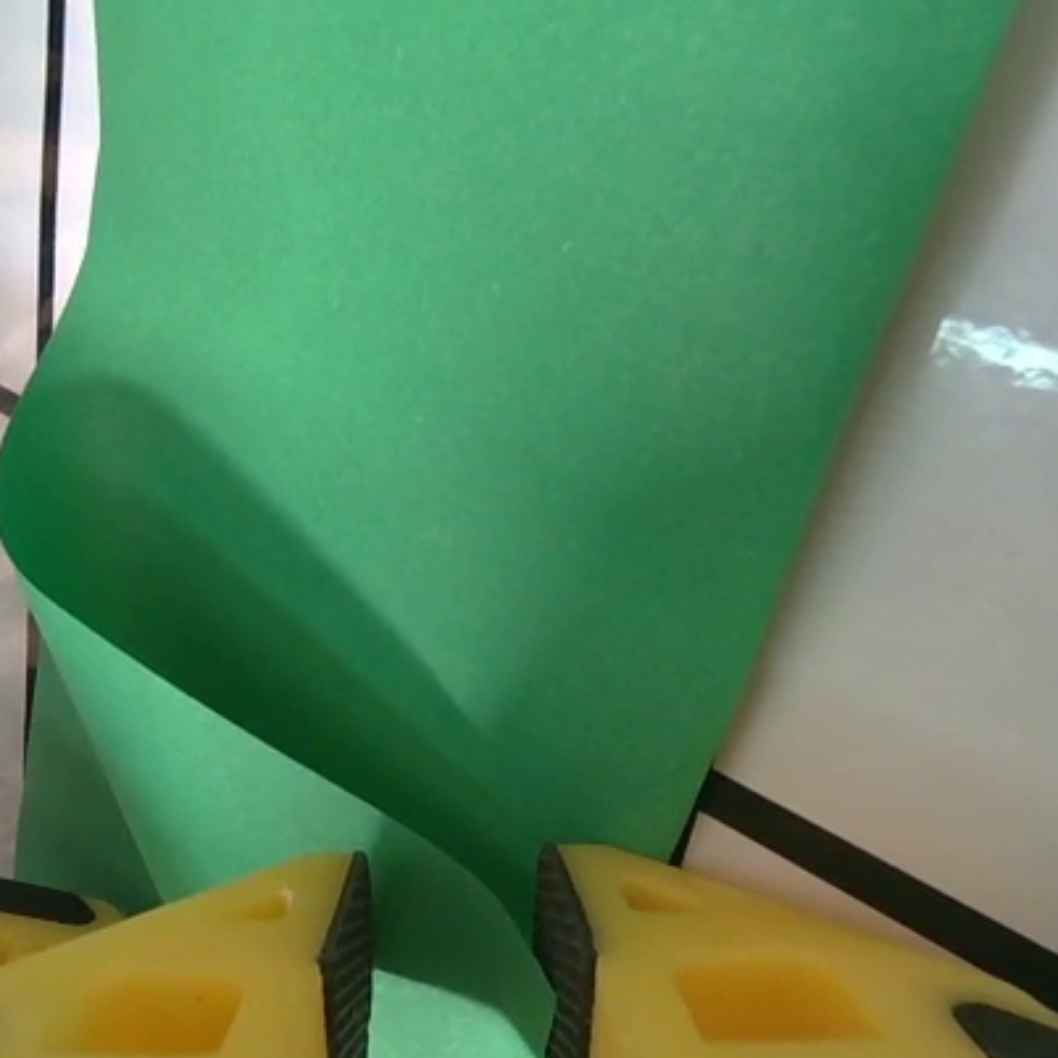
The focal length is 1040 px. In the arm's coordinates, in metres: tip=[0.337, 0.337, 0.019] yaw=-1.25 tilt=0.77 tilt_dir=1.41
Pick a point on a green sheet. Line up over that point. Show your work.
Green sheet: at (517, 193)
Spot straight below the gripper: (470, 896)
Gap right in the picture ≈ 0.007 m
Gap up in the picture ≈ 0.060 m
Picture right, in the arm's axes = (cos(yaw), sin(yaw)) = (cos(-1.25), sin(-1.25)) = (0.315, -0.949)
Picture up, in the arm's axes = (-sin(yaw), cos(yaw)) = (0.949, 0.315)
Move = gap right × picture right + gap up × picture up = 0.007 × (0.315, -0.949) + 0.060 × (0.949, 0.315) = (0.059, 0.012) m
Target = tip + move = (0.337, 0.337) + (0.059, 0.012) = (0.396, 0.349) m
Distance to move = √(0.059² + 0.012²) = 0.060 m
Lined up already (within 0.02 m)? 0.060 ≥ 0.02, so no
